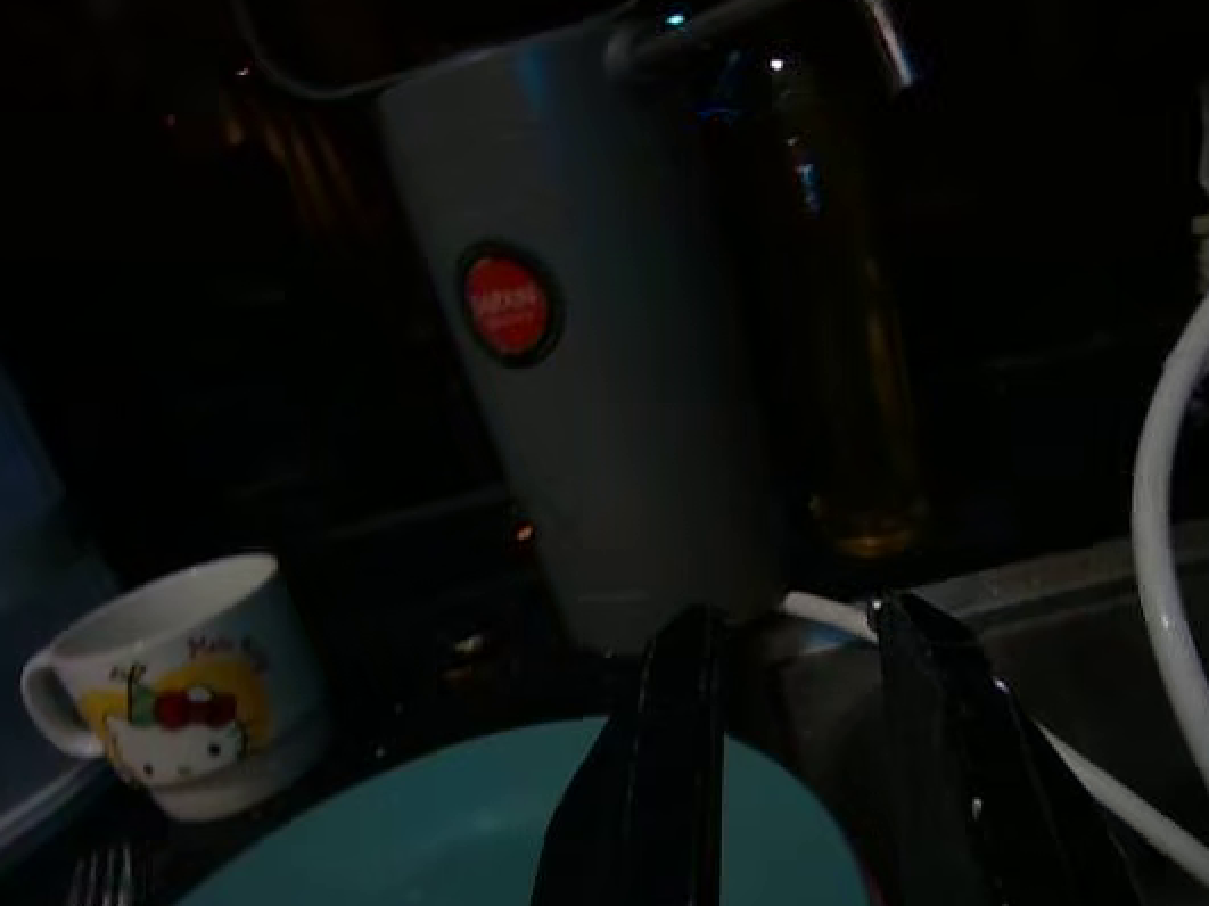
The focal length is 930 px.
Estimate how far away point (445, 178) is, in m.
0.338
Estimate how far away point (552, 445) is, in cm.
37.5
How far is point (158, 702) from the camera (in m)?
0.342
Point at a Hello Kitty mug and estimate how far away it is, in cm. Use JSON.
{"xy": [190, 684], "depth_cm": 34.5}
